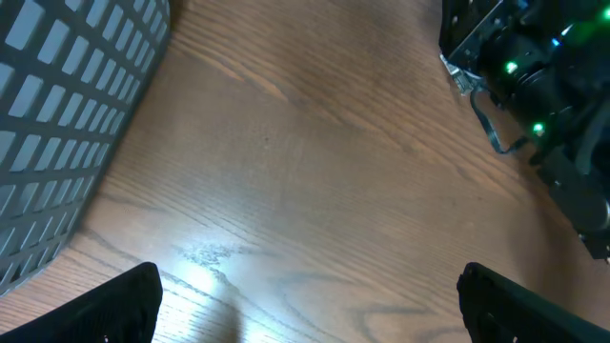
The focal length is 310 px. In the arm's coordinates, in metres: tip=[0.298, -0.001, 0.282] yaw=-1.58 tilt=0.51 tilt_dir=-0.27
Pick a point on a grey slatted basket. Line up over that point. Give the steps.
Grey slatted basket: at (83, 47)
Where the gripper would land: (271, 207)
Error right in the image ≈ -0.138 m
Error up in the image ≈ 0.124 m
Image right, in the arm's axes = (cos(yaw), sin(yaw)) = (cos(-1.58), sin(-1.58)) = (-0.009, -1.000)
Image up, in the arm's axes = (-sin(yaw), cos(yaw)) = (1.000, -0.009)
Move = error right × image right + error up × image up = -0.138 × (-0.009, -1.000) + 0.124 × (1.000, -0.009) = (0.125, 0.137) m
Target = tip + move = (0.298, -0.001) + (0.125, 0.137) = (0.423, 0.136) m
Length of the move = √(0.125² + 0.137²) = 0.185 m
Already lined up (within 0.02 m)? 0.185 ≥ 0.02, so no
